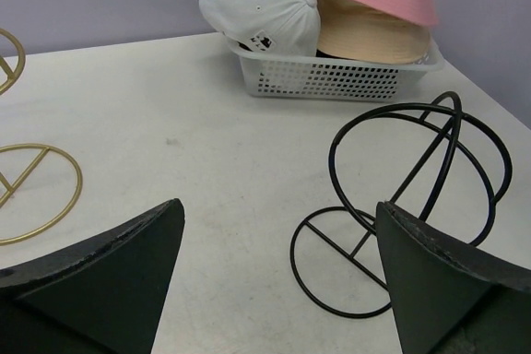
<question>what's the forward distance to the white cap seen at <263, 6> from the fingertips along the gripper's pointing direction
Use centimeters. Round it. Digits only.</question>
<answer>37</answer>
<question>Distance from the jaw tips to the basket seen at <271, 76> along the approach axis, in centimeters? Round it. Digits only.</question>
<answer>37</answer>
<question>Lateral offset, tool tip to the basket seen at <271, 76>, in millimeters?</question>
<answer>left 34</answer>
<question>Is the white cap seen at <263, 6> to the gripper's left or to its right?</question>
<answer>left</answer>
